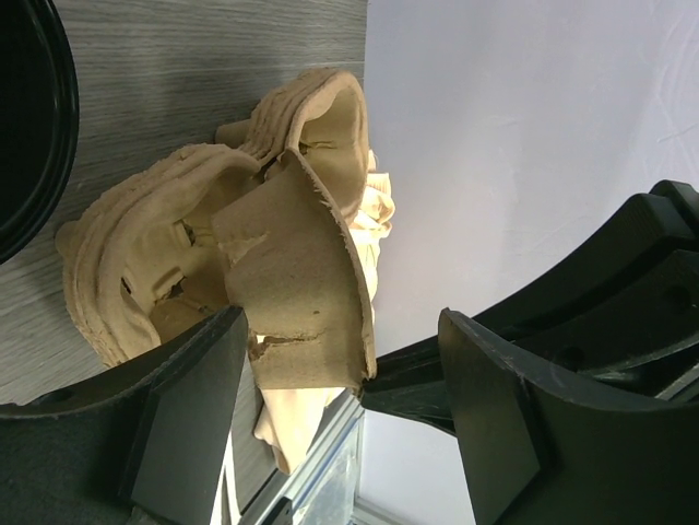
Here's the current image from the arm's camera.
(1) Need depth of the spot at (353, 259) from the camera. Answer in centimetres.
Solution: 14.7 cm.
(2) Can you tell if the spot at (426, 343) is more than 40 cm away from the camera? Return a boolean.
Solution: false
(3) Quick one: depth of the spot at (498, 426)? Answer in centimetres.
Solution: 9.3 cm.
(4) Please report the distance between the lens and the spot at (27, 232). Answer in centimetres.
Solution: Somewhere near 13.0 cm.
